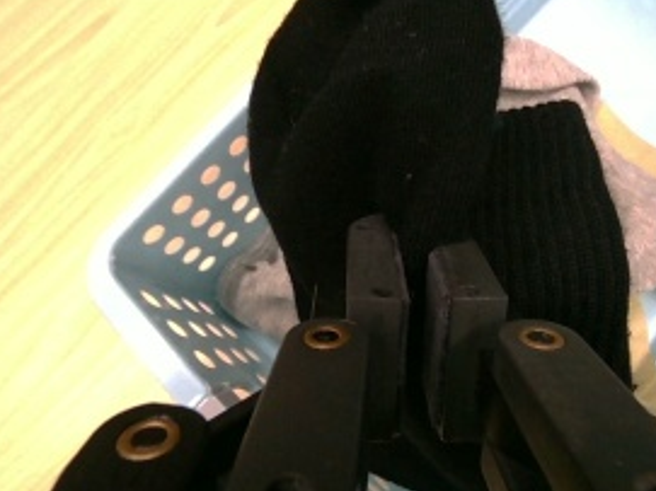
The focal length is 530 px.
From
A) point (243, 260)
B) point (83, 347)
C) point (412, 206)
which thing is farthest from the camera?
point (83, 347)

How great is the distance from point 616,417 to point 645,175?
193 mm

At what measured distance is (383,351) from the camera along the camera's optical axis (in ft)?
0.28

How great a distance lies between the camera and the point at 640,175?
0.696 feet

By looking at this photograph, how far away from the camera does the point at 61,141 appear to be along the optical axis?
0.979 ft

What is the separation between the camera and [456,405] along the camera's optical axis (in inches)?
3.40

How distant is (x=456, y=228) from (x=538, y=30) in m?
0.21

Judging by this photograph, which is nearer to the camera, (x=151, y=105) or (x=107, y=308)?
(x=107, y=308)

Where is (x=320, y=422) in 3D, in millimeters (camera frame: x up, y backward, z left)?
(-20, -60, 1)

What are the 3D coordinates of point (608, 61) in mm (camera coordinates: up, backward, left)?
(92, -253, -140)

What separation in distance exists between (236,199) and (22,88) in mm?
174

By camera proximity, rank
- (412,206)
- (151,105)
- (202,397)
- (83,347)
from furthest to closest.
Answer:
(151,105) → (83,347) → (202,397) → (412,206)

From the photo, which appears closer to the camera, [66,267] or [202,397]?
[202,397]

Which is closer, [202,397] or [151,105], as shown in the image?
[202,397]

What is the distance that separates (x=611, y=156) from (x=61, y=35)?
0.990 feet

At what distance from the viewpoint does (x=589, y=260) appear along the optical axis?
0.09 meters

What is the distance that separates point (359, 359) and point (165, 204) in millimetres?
140

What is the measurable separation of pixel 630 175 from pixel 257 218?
0.540 ft

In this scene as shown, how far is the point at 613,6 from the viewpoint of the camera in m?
0.26

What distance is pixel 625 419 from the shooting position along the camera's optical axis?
5.7cm

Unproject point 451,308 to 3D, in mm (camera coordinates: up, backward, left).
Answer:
(-10, -81, -19)

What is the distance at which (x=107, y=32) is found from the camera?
1.019ft

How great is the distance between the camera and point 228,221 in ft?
0.76
